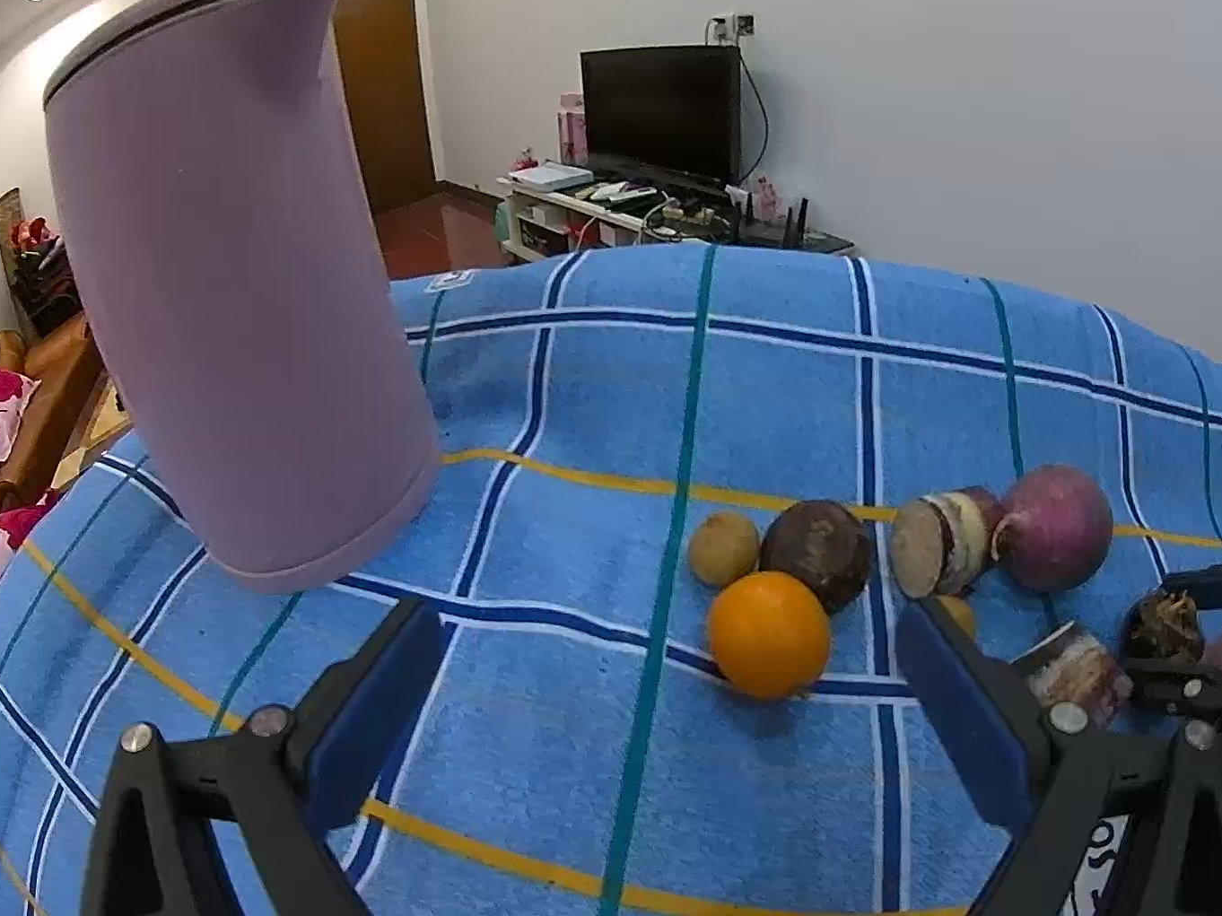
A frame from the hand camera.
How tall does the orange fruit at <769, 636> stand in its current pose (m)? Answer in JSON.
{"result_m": 0.022}
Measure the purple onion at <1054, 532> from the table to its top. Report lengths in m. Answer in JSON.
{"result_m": 0.032}
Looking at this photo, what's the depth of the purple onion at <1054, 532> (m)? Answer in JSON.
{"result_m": 0.162}
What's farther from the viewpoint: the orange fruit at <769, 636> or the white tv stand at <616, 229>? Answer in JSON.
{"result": "white tv stand"}
